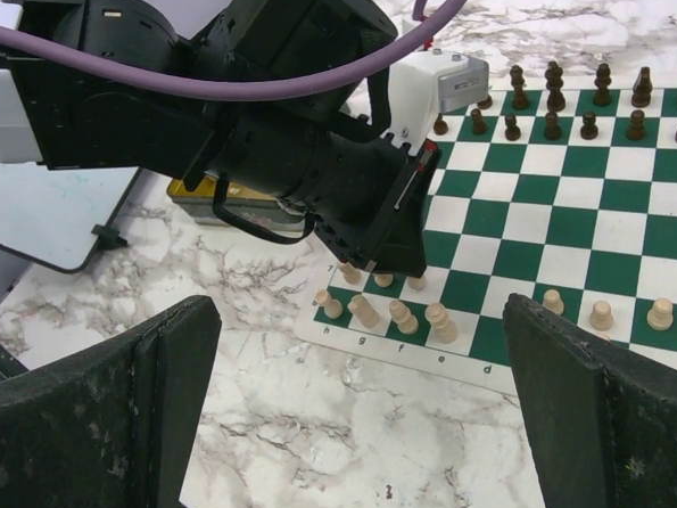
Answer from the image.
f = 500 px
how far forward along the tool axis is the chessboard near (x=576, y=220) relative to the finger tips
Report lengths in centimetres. 20.3 cm
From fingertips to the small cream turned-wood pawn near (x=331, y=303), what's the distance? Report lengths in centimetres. 30.2 cm
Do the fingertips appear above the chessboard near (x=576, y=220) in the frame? no
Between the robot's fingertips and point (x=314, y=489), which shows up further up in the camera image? the robot's fingertips
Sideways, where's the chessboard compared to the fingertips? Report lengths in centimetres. right: 17.6 cm
